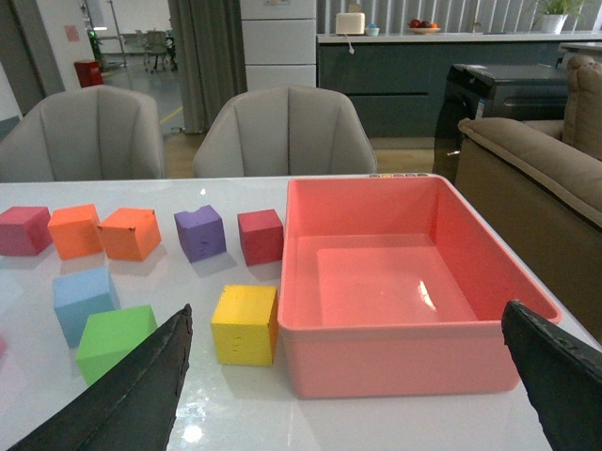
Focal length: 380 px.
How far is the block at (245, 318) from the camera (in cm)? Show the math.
Physical span ≈ 8.4 cm
Edge pixels: (245, 286), (245, 364)
Apparent span = 364 − 286 = 78 px
Depth = focal length × physical span / apparent span = 380 × 8.4 / 78 = 40.9 cm
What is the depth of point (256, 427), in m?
0.35
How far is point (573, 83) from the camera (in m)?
1.43
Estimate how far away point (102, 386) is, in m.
0.07
